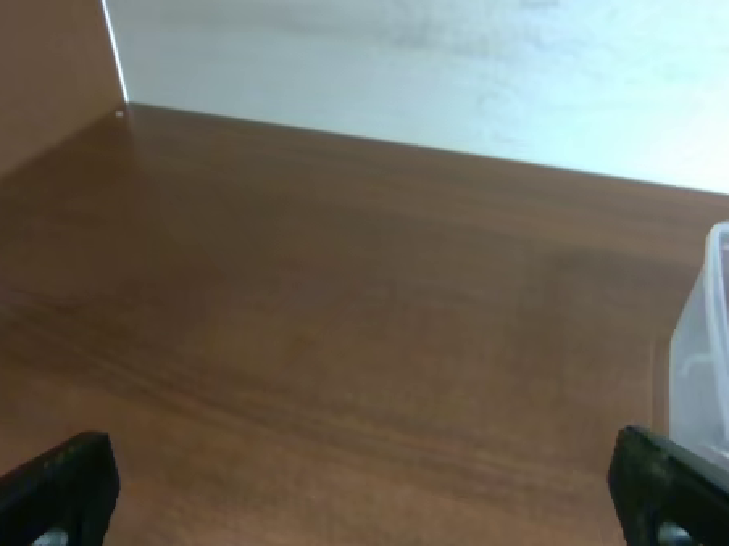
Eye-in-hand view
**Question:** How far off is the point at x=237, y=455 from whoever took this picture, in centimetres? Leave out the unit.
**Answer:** 31.8

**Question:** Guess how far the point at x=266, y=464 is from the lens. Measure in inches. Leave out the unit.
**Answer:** 12.3

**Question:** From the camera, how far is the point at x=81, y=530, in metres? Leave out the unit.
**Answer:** 0.085

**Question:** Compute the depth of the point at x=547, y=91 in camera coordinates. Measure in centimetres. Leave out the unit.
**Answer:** 55.8

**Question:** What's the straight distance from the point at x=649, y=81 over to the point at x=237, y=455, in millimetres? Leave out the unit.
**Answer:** 515

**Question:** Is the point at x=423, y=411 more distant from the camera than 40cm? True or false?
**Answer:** False.

